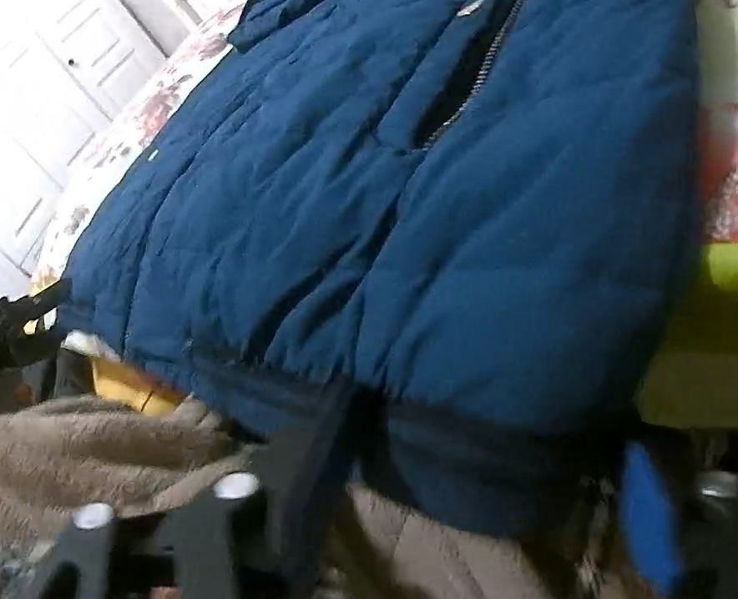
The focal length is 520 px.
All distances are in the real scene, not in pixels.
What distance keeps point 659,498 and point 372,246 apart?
94 millimetres

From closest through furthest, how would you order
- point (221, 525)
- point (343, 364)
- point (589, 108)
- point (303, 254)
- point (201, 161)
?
point (221, 525), point (589, 108), point (343, 364), point (303, 254), point (201, 161)

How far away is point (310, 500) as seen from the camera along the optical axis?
8.3cm

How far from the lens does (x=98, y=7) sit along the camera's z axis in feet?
6.633

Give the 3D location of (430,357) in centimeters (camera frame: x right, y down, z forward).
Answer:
(1.3, 1.2, 10.9)

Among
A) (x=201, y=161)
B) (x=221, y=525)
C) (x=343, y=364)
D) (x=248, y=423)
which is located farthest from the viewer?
(x=201, y=161)

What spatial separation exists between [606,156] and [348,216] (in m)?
0.075

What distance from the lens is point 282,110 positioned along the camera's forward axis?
0.727ft

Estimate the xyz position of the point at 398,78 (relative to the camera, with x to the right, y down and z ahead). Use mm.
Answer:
(9, -81, 180)

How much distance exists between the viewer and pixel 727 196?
0.088m

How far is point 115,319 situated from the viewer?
0.900ft

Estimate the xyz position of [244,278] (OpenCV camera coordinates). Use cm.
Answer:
(-4.2, -0.7, 17.0)

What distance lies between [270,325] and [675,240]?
0.379 ft

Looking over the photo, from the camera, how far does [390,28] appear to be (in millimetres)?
217

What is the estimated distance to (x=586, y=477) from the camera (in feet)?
0.326

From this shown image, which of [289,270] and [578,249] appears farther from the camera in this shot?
[289,270]

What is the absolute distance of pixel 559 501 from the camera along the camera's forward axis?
101 mm

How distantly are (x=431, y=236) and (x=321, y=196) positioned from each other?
0.162 feet

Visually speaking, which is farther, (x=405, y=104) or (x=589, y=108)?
(x=405, y=104)

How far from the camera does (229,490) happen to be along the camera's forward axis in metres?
0.081

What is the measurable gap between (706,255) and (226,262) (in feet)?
0.495

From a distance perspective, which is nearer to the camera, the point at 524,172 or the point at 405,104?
the point at 524,172

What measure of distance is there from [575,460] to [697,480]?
0.029 m
